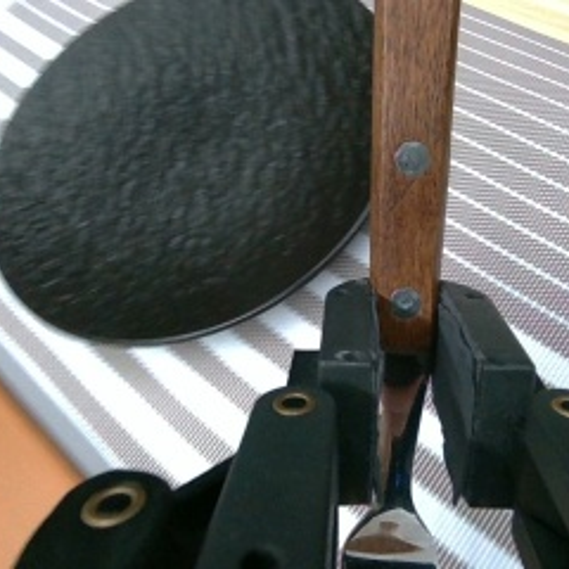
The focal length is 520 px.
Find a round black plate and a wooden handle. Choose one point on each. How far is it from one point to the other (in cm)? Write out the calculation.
Round black plate: at (176, 193), depth ≈ 24.6 cm
Wooden handle: at (404, 247), depth ≈ 8.1 cm
Offset in the image plane ≈ 9.9 cm
Depth offset = 24.6 - 8.1 = 16.5 cm
Straight-line distance = √(offset in the image plane² + depth offset²) = √(9.9² + 16.5²) = 19.2 cm
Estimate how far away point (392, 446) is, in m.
0.09
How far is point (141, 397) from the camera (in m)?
0.22
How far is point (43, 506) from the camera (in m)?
0.20
